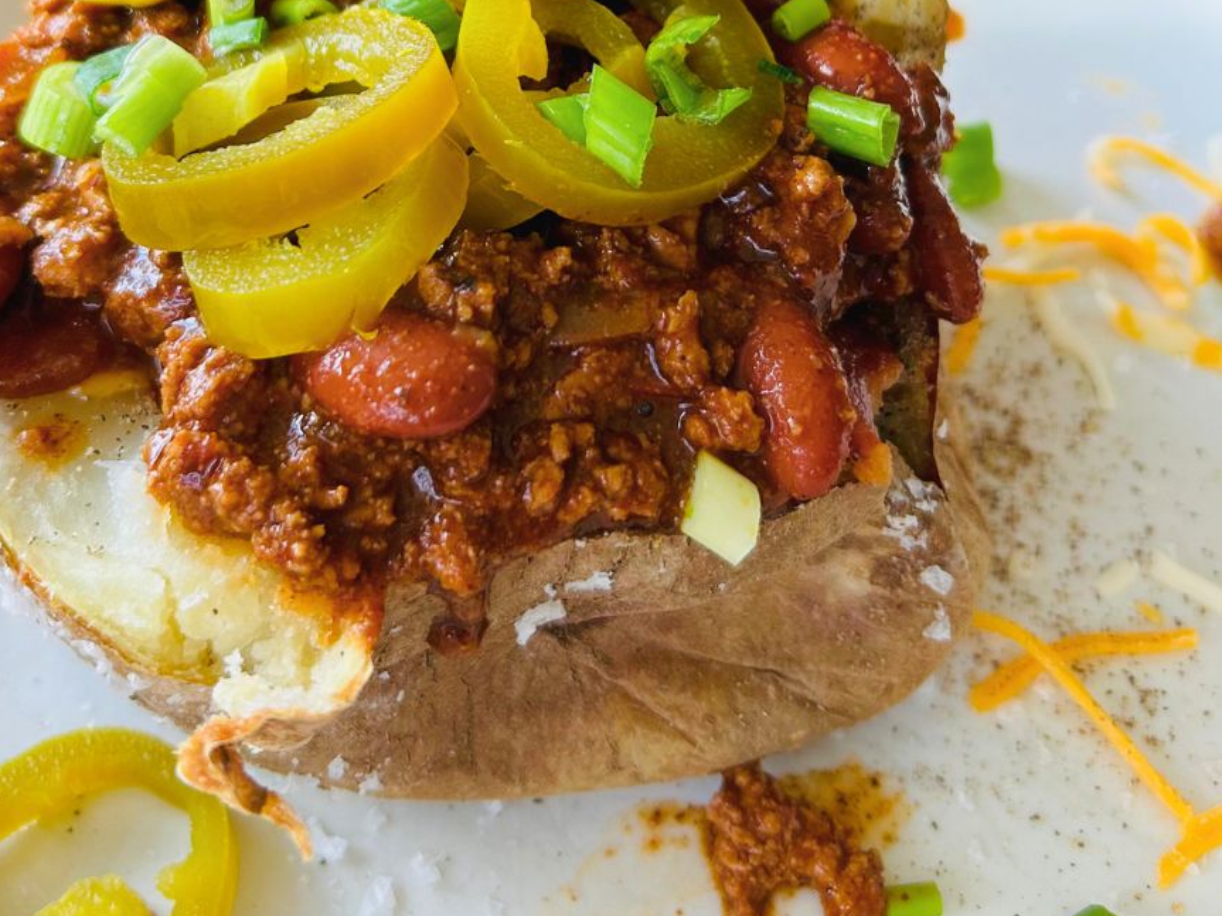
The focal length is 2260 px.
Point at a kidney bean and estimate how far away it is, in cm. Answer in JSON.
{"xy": [797, 401], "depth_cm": 17.9}
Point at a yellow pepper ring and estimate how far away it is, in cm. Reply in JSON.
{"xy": [298, 147], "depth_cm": 17.6}
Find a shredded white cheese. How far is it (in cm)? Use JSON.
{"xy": [1071, 341], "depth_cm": 22.9}
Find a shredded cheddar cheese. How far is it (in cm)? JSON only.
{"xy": [1140, 766], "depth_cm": 19.8}
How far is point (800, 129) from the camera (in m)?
0.191
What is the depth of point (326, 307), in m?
0.175
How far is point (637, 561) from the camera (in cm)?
18.4
